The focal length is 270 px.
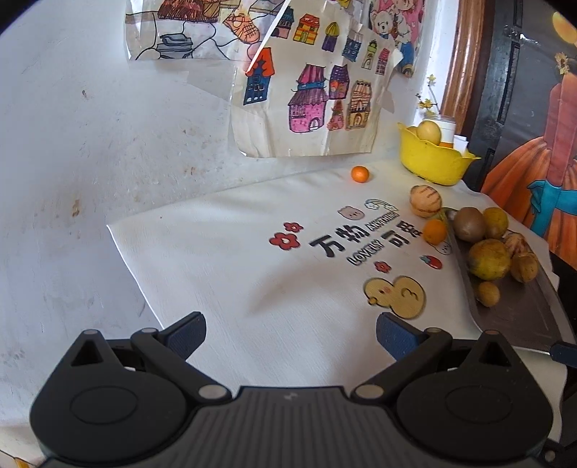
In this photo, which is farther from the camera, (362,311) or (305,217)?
(305,217)

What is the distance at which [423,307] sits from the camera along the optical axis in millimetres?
227

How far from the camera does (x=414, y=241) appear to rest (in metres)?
0.324

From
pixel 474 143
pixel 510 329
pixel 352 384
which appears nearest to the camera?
pixel 352 384

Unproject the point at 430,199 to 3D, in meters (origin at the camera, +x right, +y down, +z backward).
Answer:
(0.211, -0.076, -0.361)

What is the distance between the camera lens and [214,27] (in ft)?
0.687

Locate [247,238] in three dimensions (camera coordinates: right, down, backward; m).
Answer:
(-0.044, -0.011, -0.270)

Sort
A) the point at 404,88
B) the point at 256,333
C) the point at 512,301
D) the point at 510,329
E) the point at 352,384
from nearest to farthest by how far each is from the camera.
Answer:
1. the point at 352,384
2. the point at 256,333
3. the point at 510,329
4. the point at 512,301
5. the point at 404,88

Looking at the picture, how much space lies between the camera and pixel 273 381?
0.507 feet

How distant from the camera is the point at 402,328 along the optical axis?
0.333 ft

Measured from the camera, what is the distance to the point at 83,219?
0.747ft

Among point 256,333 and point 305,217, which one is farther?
point 305,217

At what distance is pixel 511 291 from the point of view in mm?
263

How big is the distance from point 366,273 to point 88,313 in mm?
356

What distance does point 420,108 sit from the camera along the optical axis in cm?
55.6

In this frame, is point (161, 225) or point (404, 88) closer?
point (161, 225)

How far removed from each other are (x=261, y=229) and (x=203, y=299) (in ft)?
0.370

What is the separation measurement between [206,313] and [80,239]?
19.1 cm

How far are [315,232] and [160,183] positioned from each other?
19.2 centimetres

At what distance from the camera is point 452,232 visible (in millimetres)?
340

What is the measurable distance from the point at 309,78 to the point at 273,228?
23.7 cm

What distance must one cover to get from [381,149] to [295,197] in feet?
1.157

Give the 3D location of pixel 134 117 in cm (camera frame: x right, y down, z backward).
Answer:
(-16.1, -13.6, -21.7)
